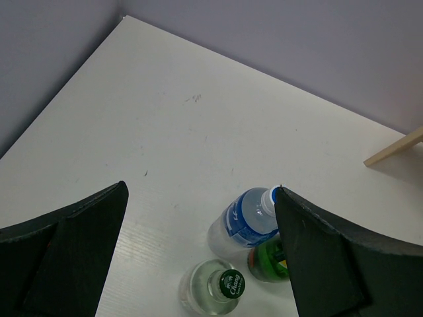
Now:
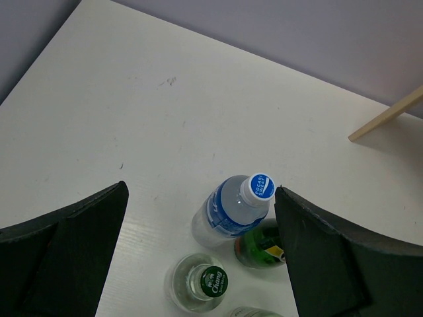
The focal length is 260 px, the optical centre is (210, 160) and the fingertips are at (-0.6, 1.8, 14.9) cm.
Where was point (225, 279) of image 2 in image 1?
[243, 282]
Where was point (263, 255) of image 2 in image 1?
[277, 268]
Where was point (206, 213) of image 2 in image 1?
[225, 222]
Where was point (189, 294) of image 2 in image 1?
[206, 296]
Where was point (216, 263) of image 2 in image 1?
[233, 268]
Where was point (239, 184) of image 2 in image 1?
[260, 195]
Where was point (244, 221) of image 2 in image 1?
[262, 230]
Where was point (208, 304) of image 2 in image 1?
[224, 306]
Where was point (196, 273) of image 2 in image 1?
[215, 275]
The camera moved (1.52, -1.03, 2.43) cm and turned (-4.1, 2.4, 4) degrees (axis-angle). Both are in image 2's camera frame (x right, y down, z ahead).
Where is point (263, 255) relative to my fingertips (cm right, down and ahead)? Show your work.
In image 1: (277, 268)
Lens distortion: small
Corrected for the turn = (277, 268) rotated by (4.1, -2.4, -4) degrees = (270, 241)
Shift in y = 241 - 255 = -14 px
Pixels from centre = 241 - 160 = 81 px
Depth = (focal length * move down - pixels from centre * move ahead) / shift = (260 * (-1.03) - 81 * 2.43) / (-14) = (-267.8 - 196.83) / (-14) = -464.63 / (-14) = 33.2 cm
Right of the camera: about 6.8 cm
Down from the camera: about 12.3 cm
Offset = (right, down, depth) - fingertips = (6.8, 12.3, 33.2) - (-0.6, 1.8, 14.9) = (7.4, 10.5, 18.3) cm
Between the fingers? no
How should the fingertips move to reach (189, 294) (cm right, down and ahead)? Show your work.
In image 1: (206, 296)
Lens distortion: small
Corrected for the turn = (206, 296) rotated by (4.1, -2.4, -4) degrees = (204, 274)
Shift in y = 274 - 294 = -20 px
Pixels from centre = 274 - 160 = 114 px
Depth = (focal length * move down - pixels from centre * move ahead) / shift = (260 * (-1.03) - 114 * 2.43) / (-20) = (-267.8 - 277.02) / (-20) = -544.82 / (-20) = 27.2 cm
Right of the camera: about -2.2 cm
Down from the camera: about 14.2 cm
Offset = (right, down, depth) - fingertips = (-2.2, 14.2, 27.2) - (-0.6, 1.8, 14.9) = (-1.6, 12.4, 12.3) cm
Between the fingers? no
